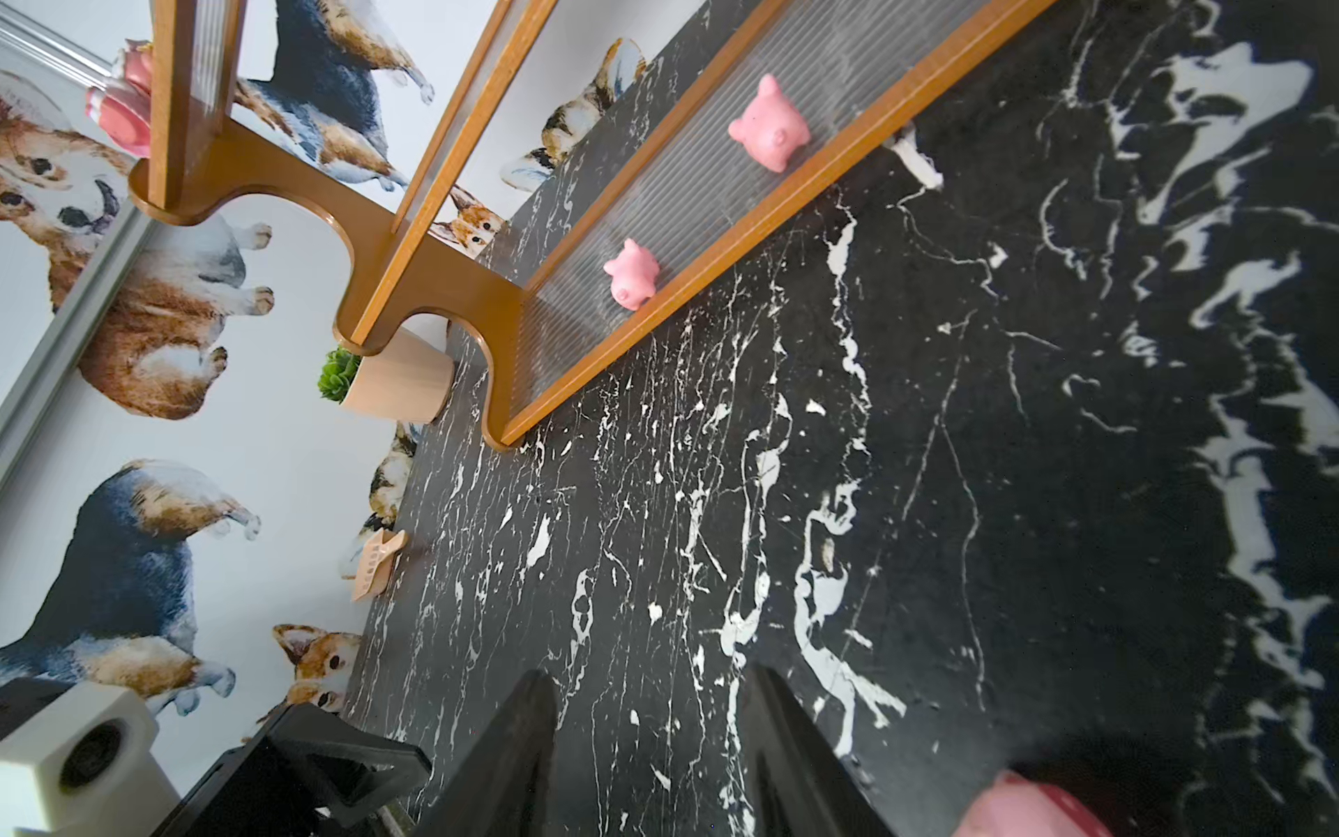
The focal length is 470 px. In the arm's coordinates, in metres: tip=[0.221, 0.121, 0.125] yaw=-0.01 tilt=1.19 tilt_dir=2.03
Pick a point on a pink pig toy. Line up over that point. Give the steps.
Pink pig toy: pixel (769, 129)
Spot straight below the gripper: (901, 701)
Offset right in the picture ~ 0.015 m, after correcting for the viewing angle (in raw pixels, the point is left of the landing spot)
Offset up in the picture ~ 0.243 m
Picture right, in the arm's axes = (cos(yaw), sin(yaw)) = (cos(-0.01), sin(-0.01)) = (1.000, -0.010)
Picture up, in the arm's axes = (-sin(yaw), cos(yaw)) = (0.010, 1.000)
Move = offset right * picture right + offset up * picture up = 0.015 * (1.000, -0.010) + 0.243 * (0.010, 1.000) = (0.017, 0.243) m
Goal = tip + move = (0.221, 0.121) + (0.017, 0.243) = (0.238, 0.364) m
Length of the move = sqrt(0.017**2 + 0.243**2) = 0.244 m
Lined up to begin with (within 0.02 m)? 0.244 >= 0.02, so no
